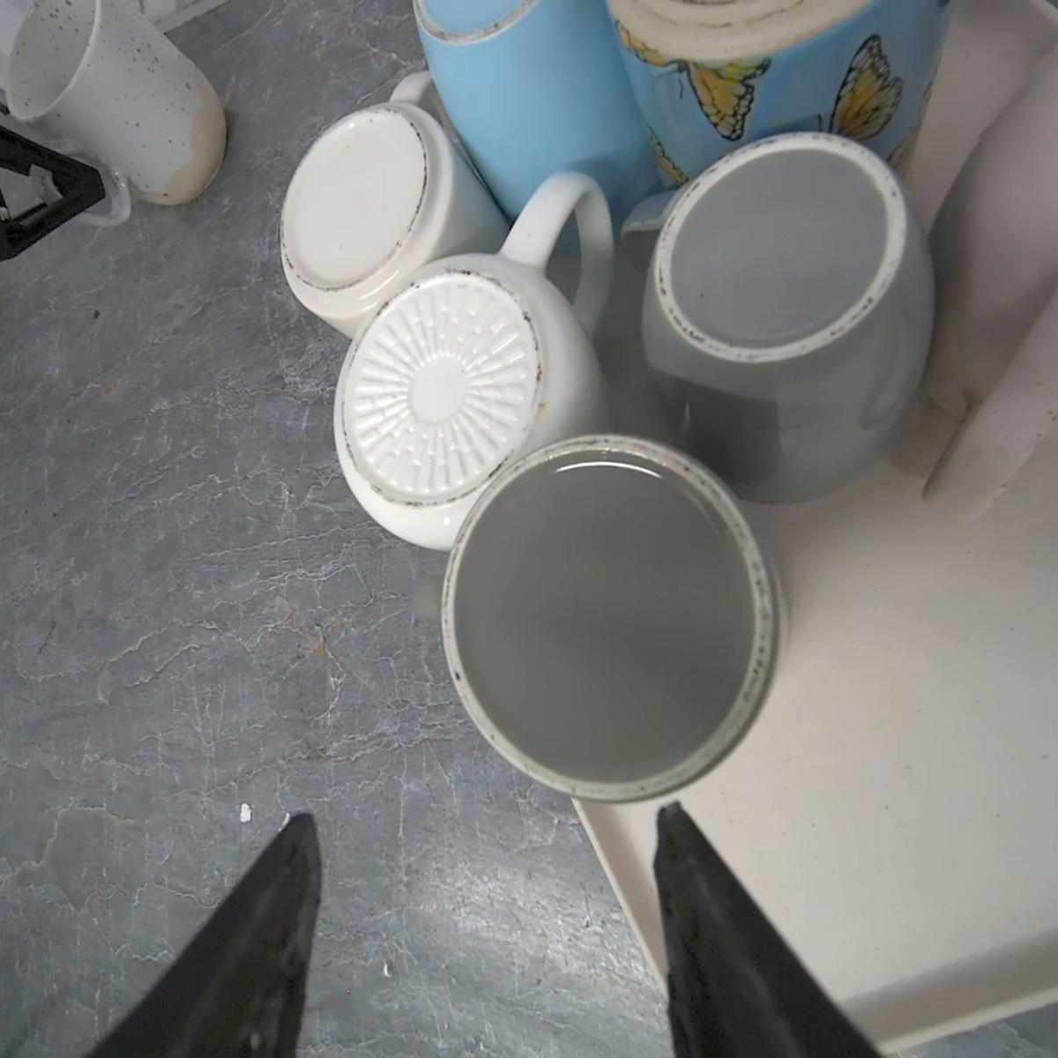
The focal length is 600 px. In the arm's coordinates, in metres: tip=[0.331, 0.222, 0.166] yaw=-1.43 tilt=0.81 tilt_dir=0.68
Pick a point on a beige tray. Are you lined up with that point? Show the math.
Beige tray: at (991, 732)
Spot straight below the gripper: (565, 800)
Error right in the image ≈ 0.096 m
Error up in the image ≈ 0.007 m
Image right, in the arm's axes = (cos(yaw), sin(yaw)) = (cos(-1.43), sin(-1.43)) = (0.140, -0.990)
Image up, in the arm's axes = (-sin(yaw), cos(yaw)) = (0.990, 0.140)
Move = error right × image right + error up × image up = 0.096 × (0.140, -0.990) + 0.007 × (0.990, 0.140) = (0.020, -0.094) m
New position = tip + move = (0.331, 0.222) + (0.020, -0.094) = (0.351, 0.128) m
Length of the move = √(0.020² + (-0.094)²) = 0.096 m
Lined up (within 0.02 m)? 0.096 ≥ 0.02, so no
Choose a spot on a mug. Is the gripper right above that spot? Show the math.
Mug: at (113, 100)
Spot straight below the gripper: (565, 800)
Error right in the image ≈ -0.274 m
Error up in the image ≈ 0.314 m
Image right, in the arm's axes = (cos(yaw), sin(yaw)) = (cos(-1.43), sin(-1.43)) = (0.140, -0.990)
Image up, in the arm's axes = (-sin(yaw), cos(yaw)) = (0.990, 0.140)
Move = error right × image right + error up × image up = -0.274 × (0.140, -0.990) + 0.314 × (0.990, 0.140) = (0.273, 0.315) m
New position = tip + move = (0.331, 0.222) + (0.273, 0.315) = (0.604, 0.537) m
Length of the move = √(0.273² + 0.315²) = 0.417 m
Lined up (within 0.02 m)? 0.417 ≥ 0.02, so no
